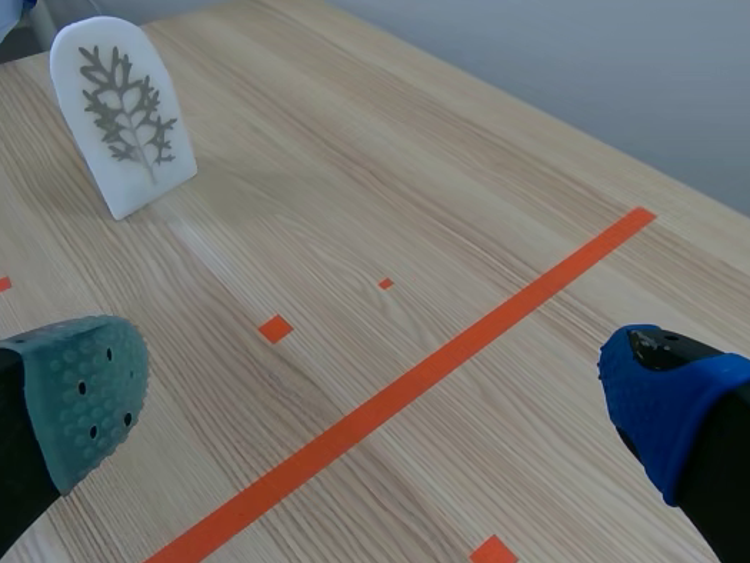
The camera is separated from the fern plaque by 441 mm.
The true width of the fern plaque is 89 mm.
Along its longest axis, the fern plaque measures 143 mm.
